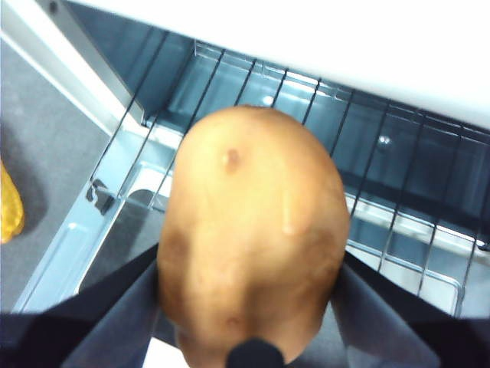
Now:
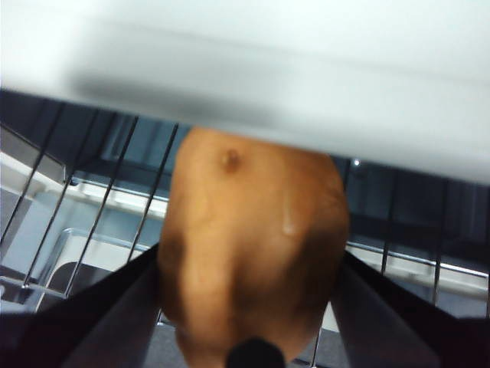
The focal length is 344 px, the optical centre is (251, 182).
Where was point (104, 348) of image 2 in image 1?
on the gripper
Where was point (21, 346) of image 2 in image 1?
on the gripper
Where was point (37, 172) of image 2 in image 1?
[128, 113]
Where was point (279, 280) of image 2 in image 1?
moved
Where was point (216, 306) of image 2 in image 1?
moved
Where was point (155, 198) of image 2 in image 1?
hidden
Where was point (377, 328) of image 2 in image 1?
on the gripper
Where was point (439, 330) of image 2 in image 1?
on the gripper
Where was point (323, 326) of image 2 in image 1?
hidden
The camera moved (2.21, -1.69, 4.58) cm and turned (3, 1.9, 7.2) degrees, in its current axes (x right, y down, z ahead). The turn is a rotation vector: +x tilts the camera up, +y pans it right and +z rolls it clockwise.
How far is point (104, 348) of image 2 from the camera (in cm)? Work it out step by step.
In image 1: it moves with the camera, so can't triangulate
Depth by eye ≈ 8.2 cm
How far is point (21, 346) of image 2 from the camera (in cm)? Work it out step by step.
In image 1: it moves with the camera, so can't triangulate
Depth by eye ≈ 5.4 cm
